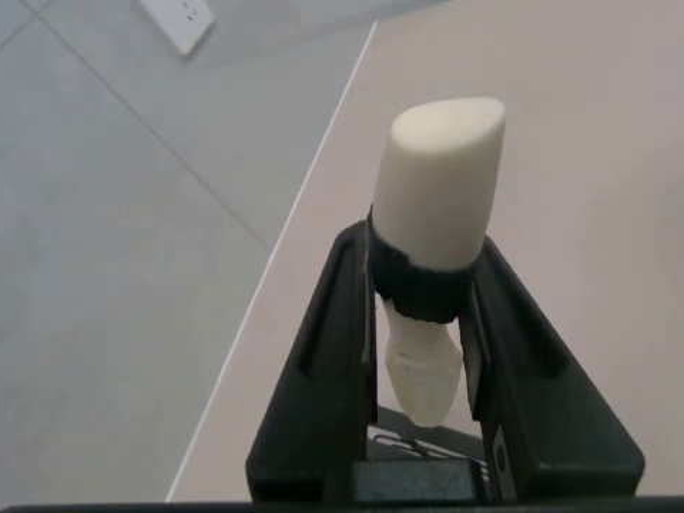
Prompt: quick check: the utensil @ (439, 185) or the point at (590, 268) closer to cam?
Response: That's the utensil @ (439, 185).

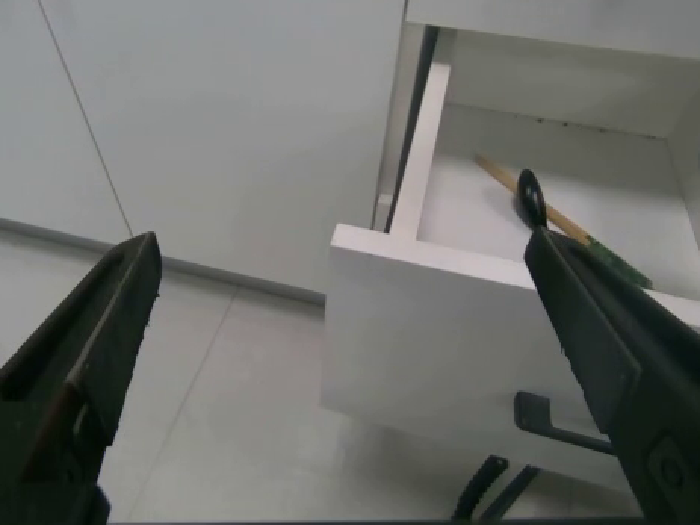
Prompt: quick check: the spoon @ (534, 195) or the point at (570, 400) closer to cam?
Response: That's the point at (570, 400).

